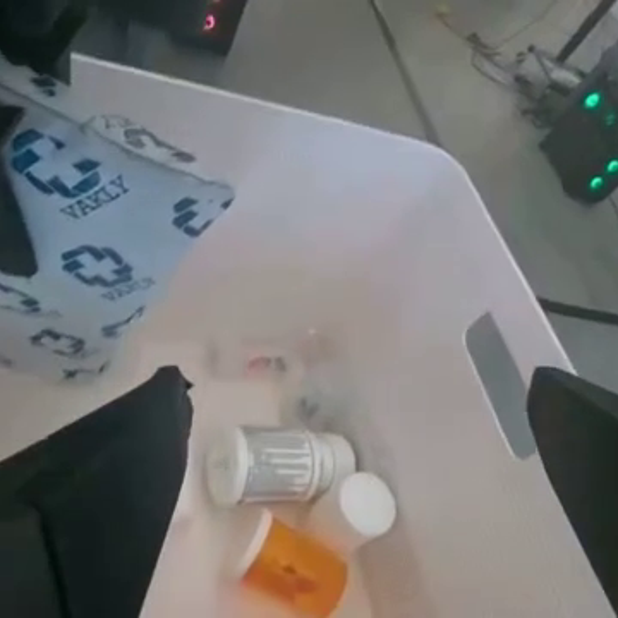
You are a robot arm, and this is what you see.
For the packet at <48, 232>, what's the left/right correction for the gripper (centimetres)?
left: 10

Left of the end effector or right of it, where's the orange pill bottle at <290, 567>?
left

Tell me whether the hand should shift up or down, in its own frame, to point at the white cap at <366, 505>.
down

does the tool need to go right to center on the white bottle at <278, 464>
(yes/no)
No

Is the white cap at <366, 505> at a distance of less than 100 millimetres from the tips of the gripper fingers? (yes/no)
No

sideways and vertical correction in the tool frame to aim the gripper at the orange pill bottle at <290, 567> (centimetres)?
left: 3; down: 22

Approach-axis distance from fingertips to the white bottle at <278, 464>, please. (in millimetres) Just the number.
201

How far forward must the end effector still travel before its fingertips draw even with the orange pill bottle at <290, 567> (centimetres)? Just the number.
17

